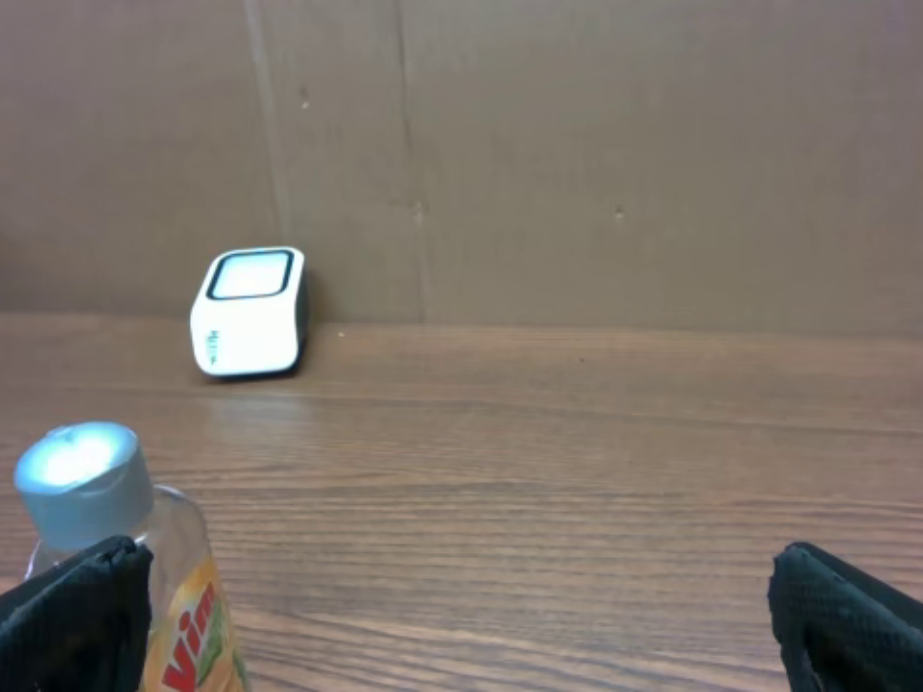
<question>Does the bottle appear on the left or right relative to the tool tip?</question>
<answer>left</answer>
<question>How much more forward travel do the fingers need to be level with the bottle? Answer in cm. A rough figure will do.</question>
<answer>6</answer>
